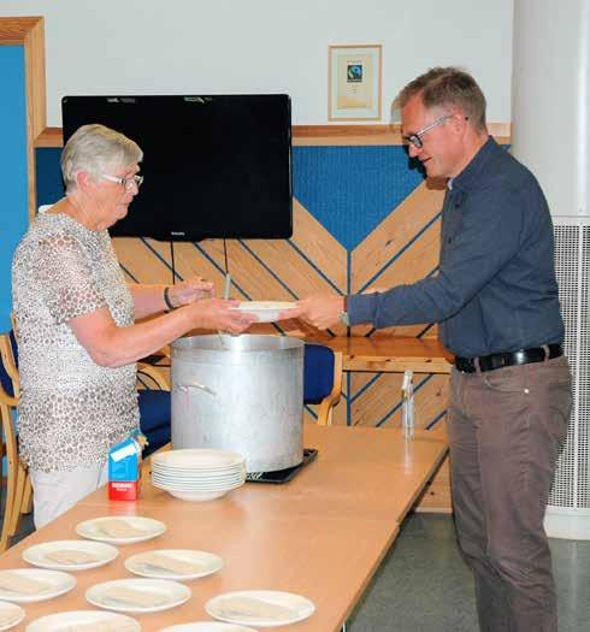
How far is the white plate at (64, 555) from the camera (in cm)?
231.4
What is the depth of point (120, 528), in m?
2.48
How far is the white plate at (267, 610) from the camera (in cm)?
203.9
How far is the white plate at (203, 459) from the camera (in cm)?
278.1
